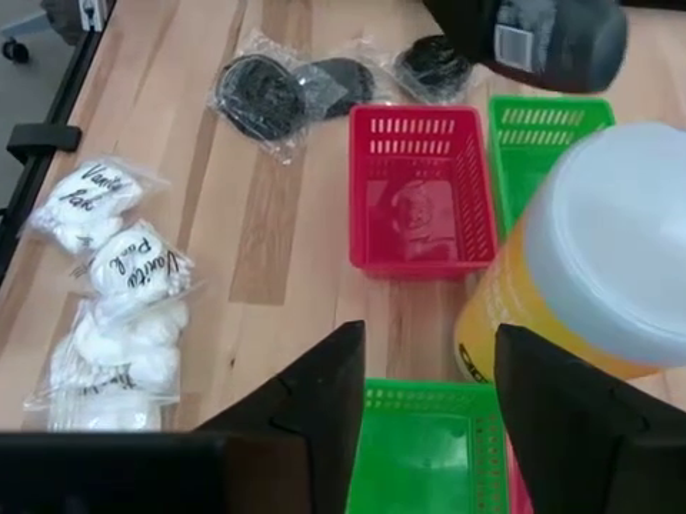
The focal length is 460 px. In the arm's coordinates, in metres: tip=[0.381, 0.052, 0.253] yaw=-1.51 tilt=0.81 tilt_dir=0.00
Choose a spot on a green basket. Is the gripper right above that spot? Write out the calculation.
Green basket: pixel (432, 461)
Where the gripper would land: (377, 435)
Gap right in the picture ≈ 0.040 m
Gap up in the picture ≈ -0.018 m
Picture right, in the arm's axes = (cos(yaw), sin(yaw)) = (cos(-1.51), sin(-1.51)) = (0.061, -0.998)
Picture up, in the arm's axes = (-sin(yaw), cos(yaw)) = (0.998, 0.061)
Move = gap right * picture right + gap up * picture up = 0.040 * (0.061, -0.998) + (-0.018) * (0.998, 0.061) = (-0.016, -0.041) m
New position = tip + move = (0.381, 0.052) + (-0.016, -0.041) = (0.365, 0.011) m
Distance to move = sqrt((-0.016)^2 + (-0.041)^2) = 0.044 m
Lined up (within 0.02 m)? 0.044 >= 0.02, so no
